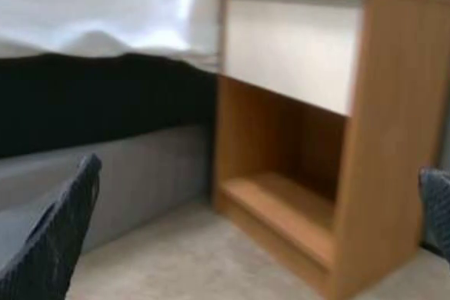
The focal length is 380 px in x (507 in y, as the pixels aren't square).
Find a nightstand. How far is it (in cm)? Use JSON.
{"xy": [336, 71], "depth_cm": 62.4}
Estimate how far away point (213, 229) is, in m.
0.92
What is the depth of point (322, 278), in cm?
73.2
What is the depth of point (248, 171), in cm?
101.2
